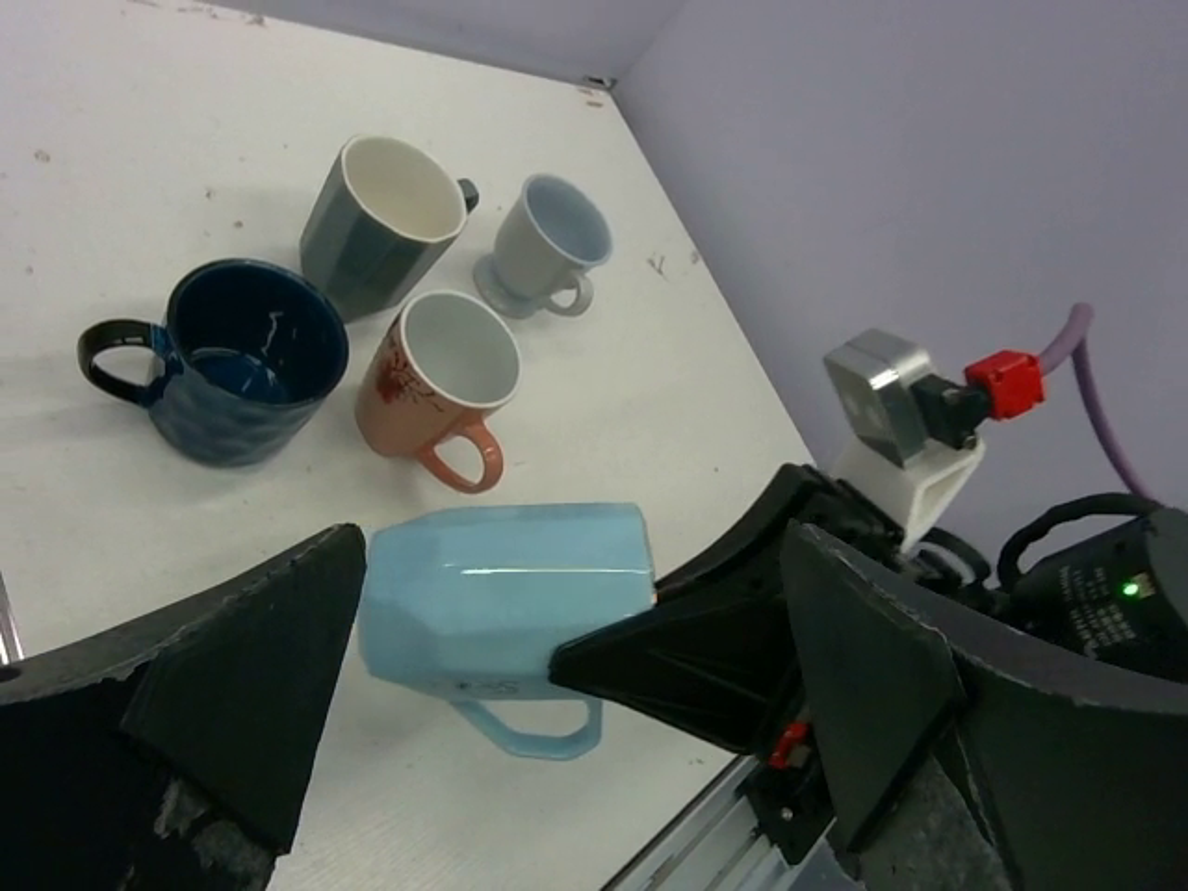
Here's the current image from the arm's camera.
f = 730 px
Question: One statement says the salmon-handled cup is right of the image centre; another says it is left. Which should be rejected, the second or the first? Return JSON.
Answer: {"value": "the first"}

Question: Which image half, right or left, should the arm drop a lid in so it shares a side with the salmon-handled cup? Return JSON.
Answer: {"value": "left"}

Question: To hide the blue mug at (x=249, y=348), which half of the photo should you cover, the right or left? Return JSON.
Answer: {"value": "left"}

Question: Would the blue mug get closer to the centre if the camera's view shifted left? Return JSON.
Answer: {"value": "yes"}

